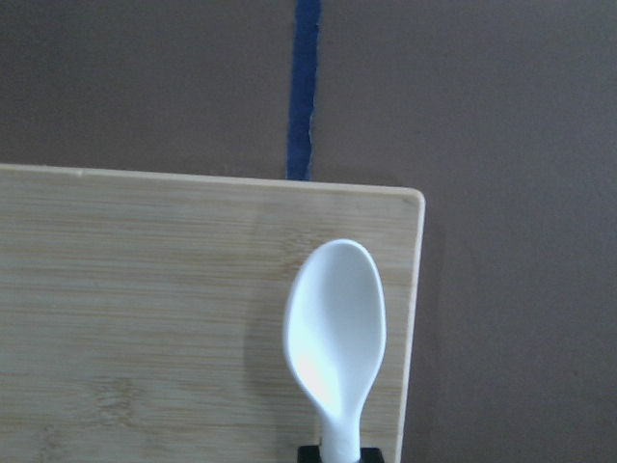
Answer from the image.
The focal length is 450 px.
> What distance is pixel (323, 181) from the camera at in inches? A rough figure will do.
Approximately 7 inches.
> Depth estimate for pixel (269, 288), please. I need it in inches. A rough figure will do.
Looks like 6 inches.
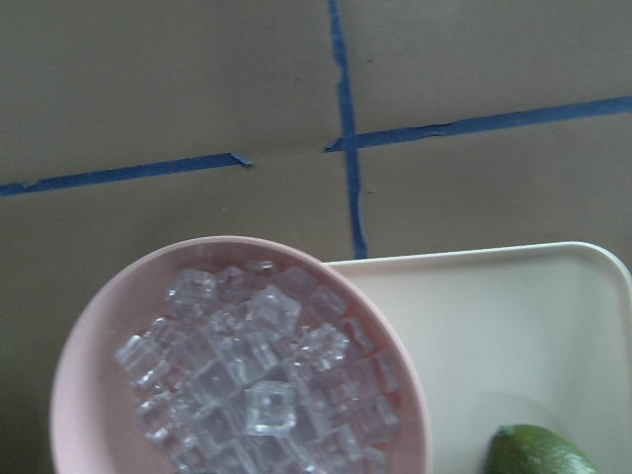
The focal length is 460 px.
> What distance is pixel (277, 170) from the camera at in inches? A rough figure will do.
Approximately 13 inches.
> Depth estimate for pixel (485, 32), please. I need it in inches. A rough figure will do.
Looks like 13 inches.
